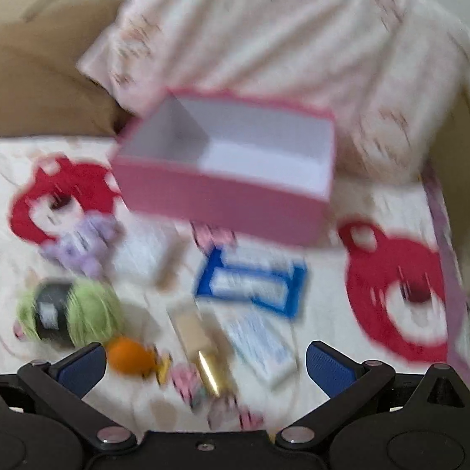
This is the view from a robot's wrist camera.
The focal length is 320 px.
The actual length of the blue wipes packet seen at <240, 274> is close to 4.9 inches.
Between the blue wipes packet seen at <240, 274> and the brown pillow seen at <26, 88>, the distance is 25.7 inches.
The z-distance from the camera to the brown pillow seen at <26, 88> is 21.5 inches.
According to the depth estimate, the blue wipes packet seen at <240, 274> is 15.2 inches from the camera.
